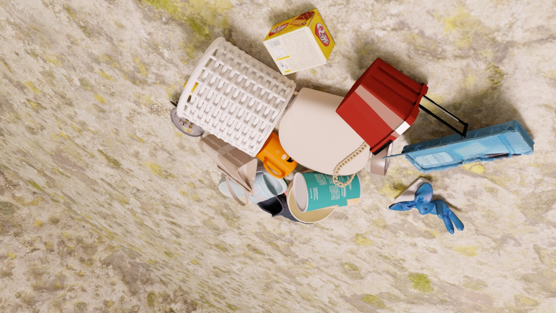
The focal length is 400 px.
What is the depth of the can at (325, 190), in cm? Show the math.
Opposite edges: (293, 194), (360, 184)
Actual span ≈ 16.9 cm
Span in the image = √((360 - 293)² + (194 - 184)²) = 68 px
Distance = focal length · actual span / span in the image = 400 · 16.9 / 68 = 99.4 cm
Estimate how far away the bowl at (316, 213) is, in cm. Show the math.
Opposite edges: (289, 184), (329, 215)
Actual span ≈ 13.9 cm
Span in the image = √((329 - 289)² + (215 - 184)²) = 51 px
Distance = focal length · actual span / span in the image = 400 · 13.9 / 51 = 109.0 cm
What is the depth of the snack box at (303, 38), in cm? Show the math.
Opposite edges: (270, 55), (329, 32)
Actual span ≈ 12.0 cm
Span in the image = √((329 - 270)² + (55 - 32)²) = 63 px
Distance = focal length · actual span / span in the image = 400 · 12.0 / 63 = 76.2 cm
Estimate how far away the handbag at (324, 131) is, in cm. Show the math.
Opposite edges: (278, 138), (363, 139)
Actual span ≈ 19.0 cm
Span in the image = √((363 - 278)² + (139 - 138)²) = 85 px
Distance = focal length · actual span / span in the image = 400 · 19.0 / 85 = 89.4 cm
